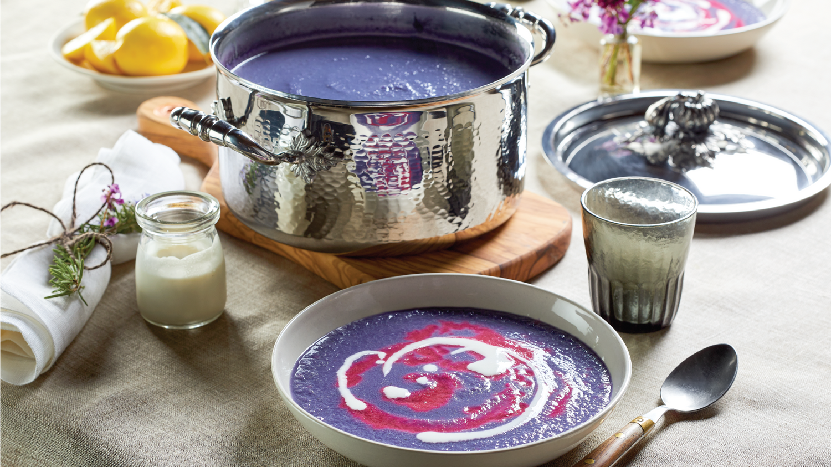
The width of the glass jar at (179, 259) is 5.5 cm.
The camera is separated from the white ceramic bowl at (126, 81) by 101.3 cm.
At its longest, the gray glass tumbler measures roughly 9.6 cm.
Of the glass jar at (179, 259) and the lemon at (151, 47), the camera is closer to the glass jar.
